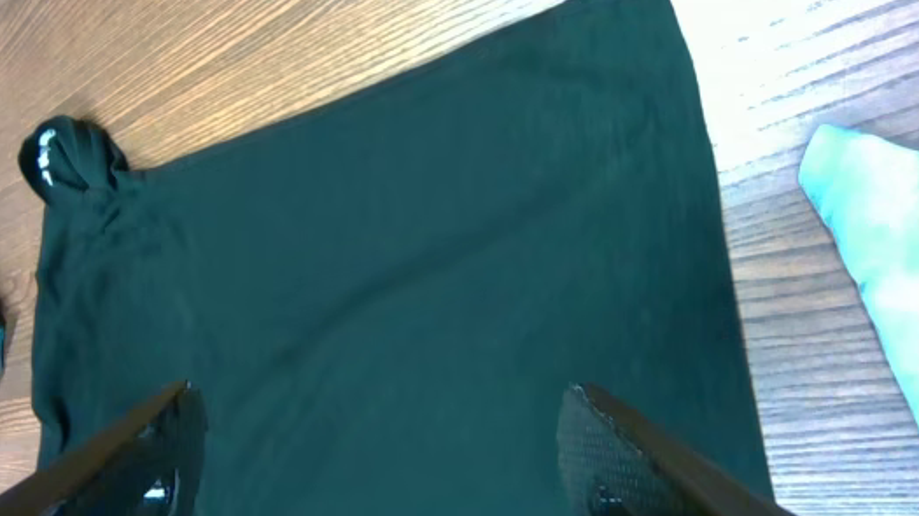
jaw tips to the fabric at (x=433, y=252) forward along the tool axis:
22 cm
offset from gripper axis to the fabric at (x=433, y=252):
3 cm right; 10 cm down
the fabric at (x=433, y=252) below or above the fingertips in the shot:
above
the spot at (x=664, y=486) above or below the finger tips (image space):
below
